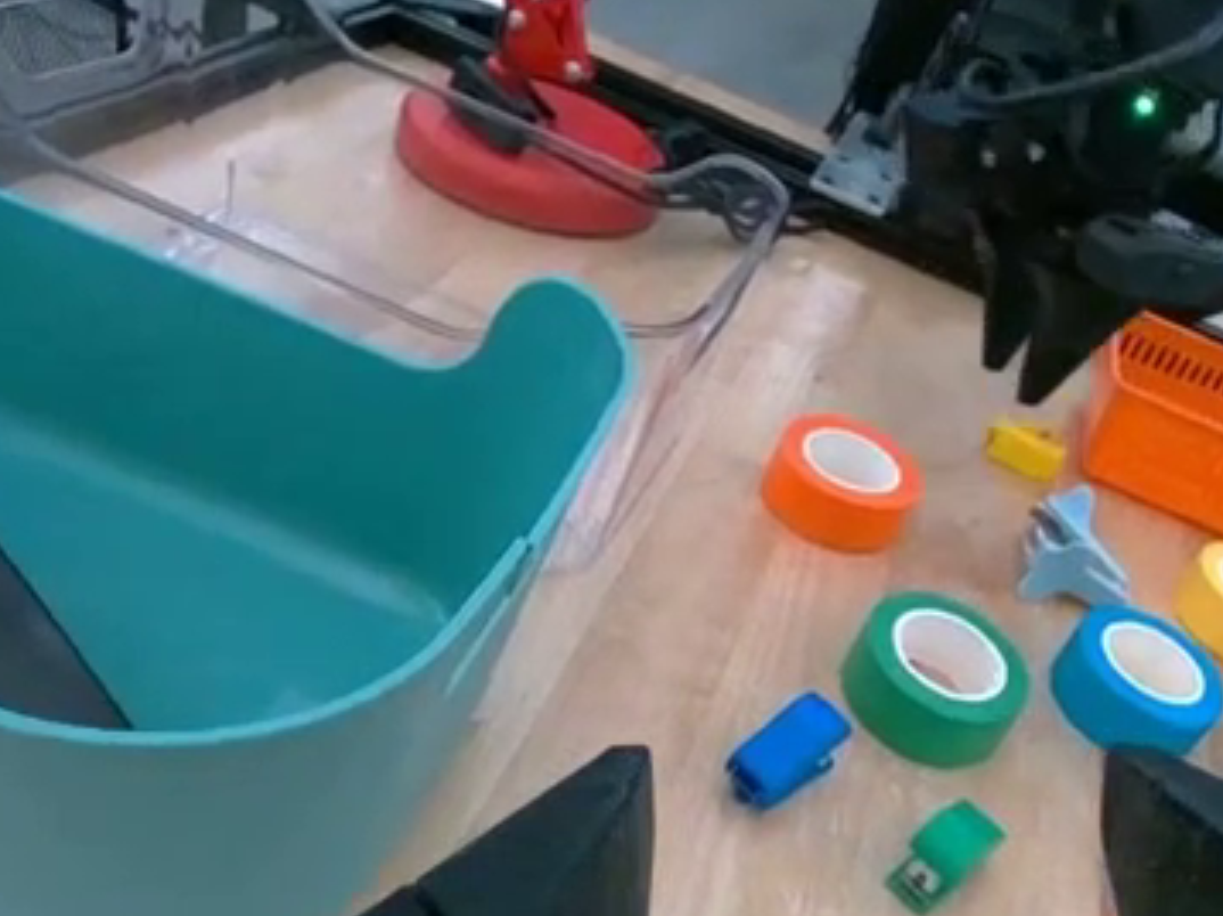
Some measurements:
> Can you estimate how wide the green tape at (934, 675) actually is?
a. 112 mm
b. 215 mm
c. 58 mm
c. 58 mm
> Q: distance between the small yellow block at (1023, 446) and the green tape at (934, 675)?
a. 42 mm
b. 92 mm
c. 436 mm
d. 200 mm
d. 200 mm
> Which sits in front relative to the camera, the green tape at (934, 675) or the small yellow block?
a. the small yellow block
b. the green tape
b. the green tape
